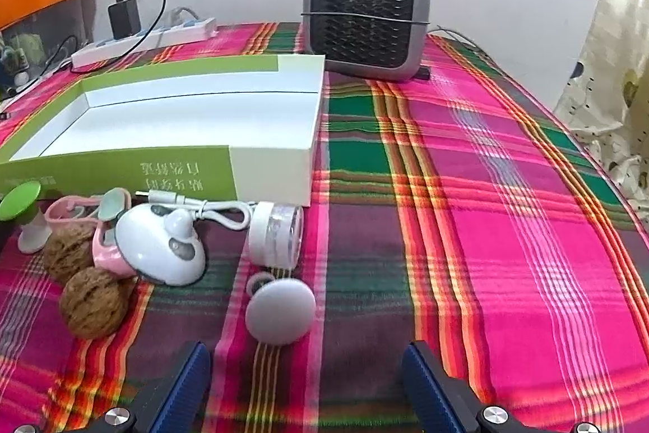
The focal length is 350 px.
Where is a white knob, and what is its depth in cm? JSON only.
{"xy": [279, 311], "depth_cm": 11.5}
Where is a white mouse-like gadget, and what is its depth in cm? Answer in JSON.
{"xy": [160, 243], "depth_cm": 13.0}
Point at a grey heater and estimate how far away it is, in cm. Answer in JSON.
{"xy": [367, 14], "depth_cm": 24.3}
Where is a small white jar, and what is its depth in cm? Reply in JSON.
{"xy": [277, 232], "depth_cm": 13.4}
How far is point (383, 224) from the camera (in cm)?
16.6
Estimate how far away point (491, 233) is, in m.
0.163
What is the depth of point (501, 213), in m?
0.173
